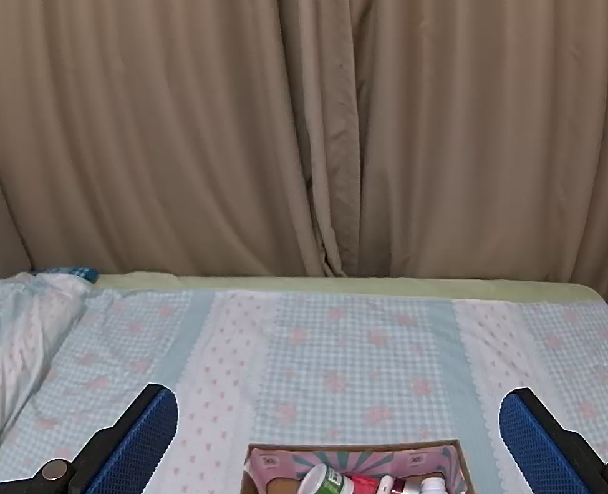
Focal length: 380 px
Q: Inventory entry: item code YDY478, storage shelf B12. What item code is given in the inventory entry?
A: YDY478
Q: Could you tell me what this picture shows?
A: It shows a bed with a pastel patterned cover in front of brown curtains, with an open box of small containers at the bottom between two blue-padded gripper fingers.
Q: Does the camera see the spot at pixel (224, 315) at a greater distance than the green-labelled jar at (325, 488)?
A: Yes
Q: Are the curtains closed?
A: Yes, they are.
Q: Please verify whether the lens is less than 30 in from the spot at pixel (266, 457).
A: Yes
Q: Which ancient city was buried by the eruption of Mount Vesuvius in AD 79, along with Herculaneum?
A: Pompeii
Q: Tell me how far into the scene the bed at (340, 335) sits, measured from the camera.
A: 31.7 in
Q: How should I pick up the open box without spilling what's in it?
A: Hold it by two opposite sides and lift it slowly, keeping it level.
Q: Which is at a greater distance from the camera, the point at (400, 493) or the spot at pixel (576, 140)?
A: The spot at pixel (576, 140)
